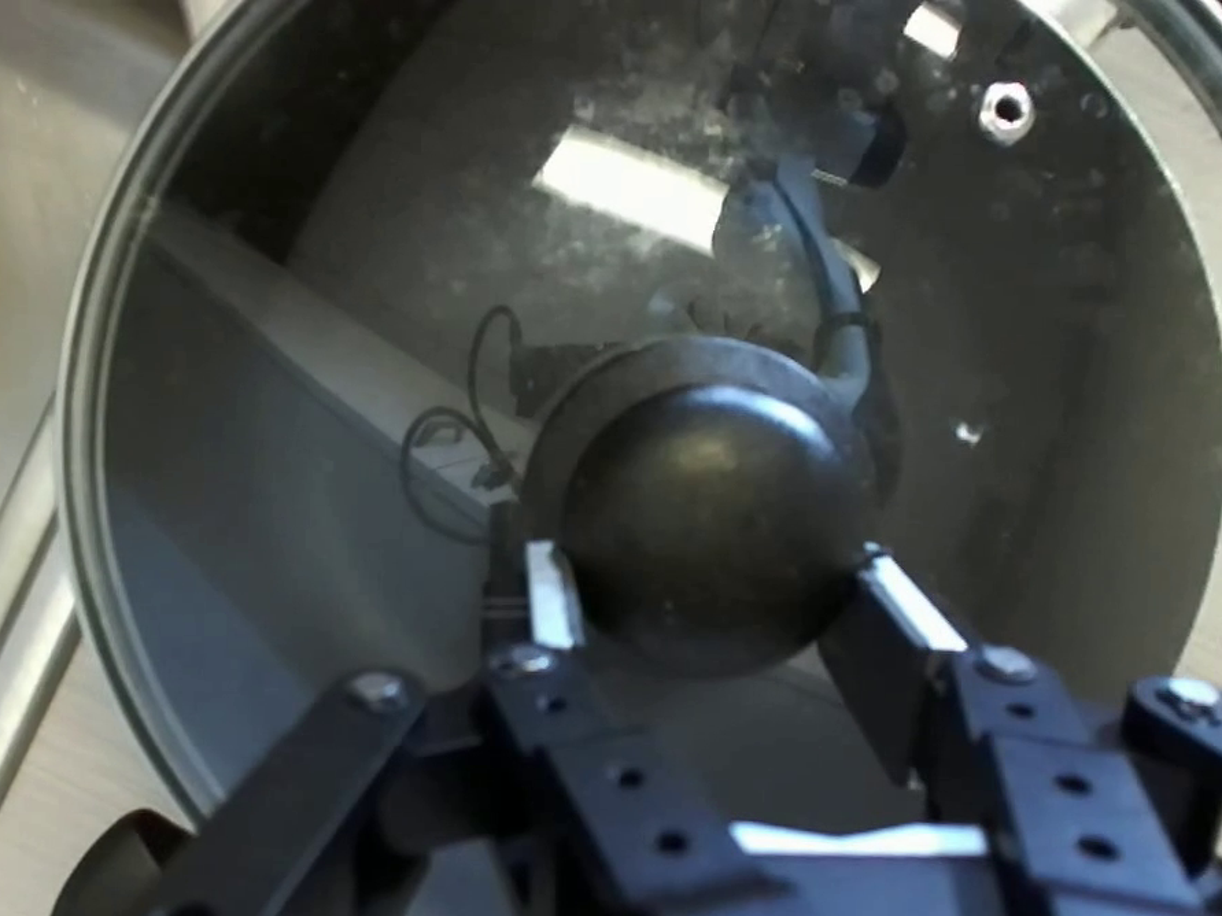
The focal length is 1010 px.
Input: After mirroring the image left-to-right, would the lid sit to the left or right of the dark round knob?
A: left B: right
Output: A
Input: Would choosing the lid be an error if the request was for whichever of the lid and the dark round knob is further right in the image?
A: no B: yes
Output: A
